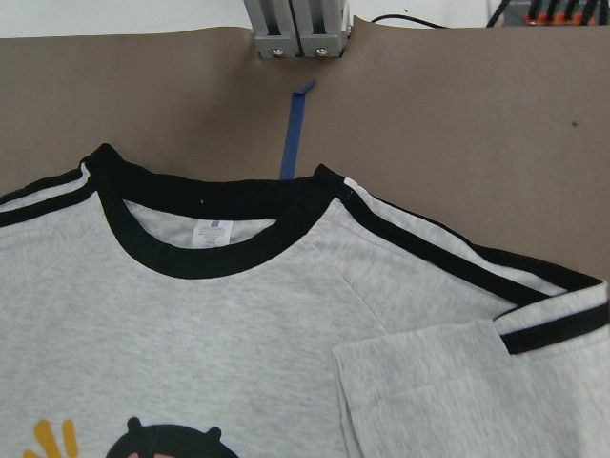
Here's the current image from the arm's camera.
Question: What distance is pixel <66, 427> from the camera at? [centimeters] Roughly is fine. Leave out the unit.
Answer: 27

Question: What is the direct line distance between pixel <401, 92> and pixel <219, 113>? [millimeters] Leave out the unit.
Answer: 134

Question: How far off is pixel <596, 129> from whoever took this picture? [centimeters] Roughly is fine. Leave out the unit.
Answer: 28

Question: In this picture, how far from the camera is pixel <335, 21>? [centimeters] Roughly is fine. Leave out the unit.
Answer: 29

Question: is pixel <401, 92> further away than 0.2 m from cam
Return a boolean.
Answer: True

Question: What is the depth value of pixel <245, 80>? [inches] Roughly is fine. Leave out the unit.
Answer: 13

